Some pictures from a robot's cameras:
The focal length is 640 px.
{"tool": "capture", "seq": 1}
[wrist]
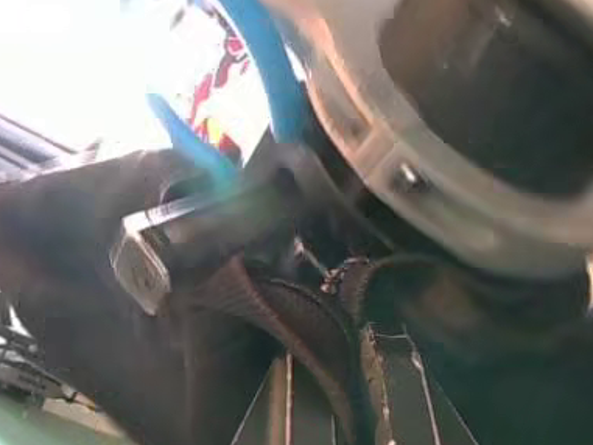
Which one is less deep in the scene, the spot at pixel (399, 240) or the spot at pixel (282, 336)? The spot at pixel (282, 336).
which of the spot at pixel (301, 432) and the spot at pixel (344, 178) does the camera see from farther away The spot at pixel (344, 178).
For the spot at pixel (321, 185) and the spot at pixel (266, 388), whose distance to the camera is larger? The spot at pixel (321, 185).
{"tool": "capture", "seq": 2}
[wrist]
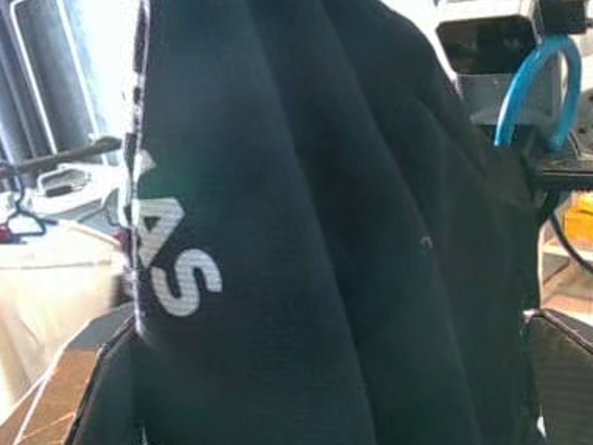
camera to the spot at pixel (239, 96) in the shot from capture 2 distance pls ~0.091 m.
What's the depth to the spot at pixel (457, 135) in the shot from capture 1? ~0.102 m.
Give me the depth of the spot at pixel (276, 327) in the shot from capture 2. ~0.092 m.
